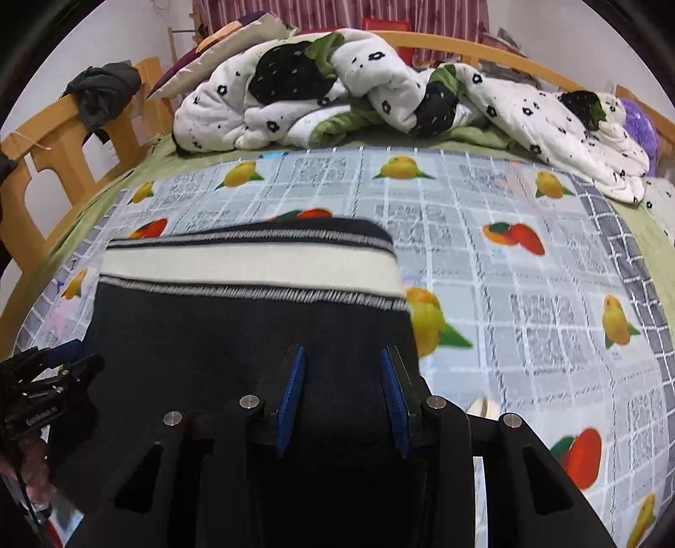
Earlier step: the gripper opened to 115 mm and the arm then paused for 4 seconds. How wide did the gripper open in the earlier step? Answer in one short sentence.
The gripper opened to 115 mm.
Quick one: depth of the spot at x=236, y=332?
approximately 13.5 centimeters
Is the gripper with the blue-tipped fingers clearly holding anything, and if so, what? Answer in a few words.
Nothing, its fingers are open.
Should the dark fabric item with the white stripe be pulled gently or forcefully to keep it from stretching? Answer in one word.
Gently
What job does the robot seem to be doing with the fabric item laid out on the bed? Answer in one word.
Folding
